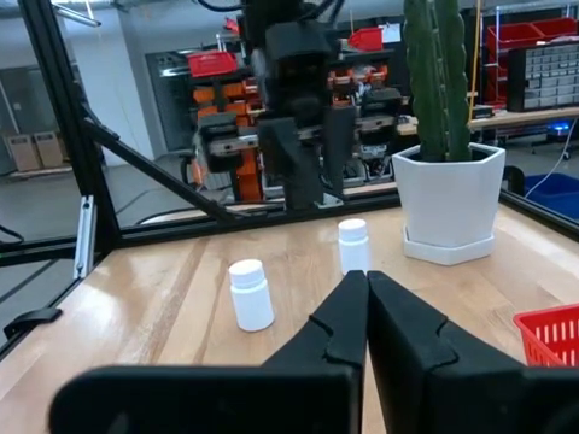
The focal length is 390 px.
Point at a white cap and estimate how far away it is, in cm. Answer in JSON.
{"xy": [354, 233], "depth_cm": 49.5}
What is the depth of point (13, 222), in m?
3.205
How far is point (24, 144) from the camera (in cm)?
464.3
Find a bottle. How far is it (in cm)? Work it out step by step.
Position in the image: (249, 288)
Edge pixels: (244, 261), (257, 331)
Span in pixels = sqrt((257 - 244)^2 + (331 - 261)^2) = 71 px
Real span: about 7.8 cm
Depth = focal length * real span / span in pixels = 390 * 7.8 / 71 = 42.8 cm
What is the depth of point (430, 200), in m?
0.493
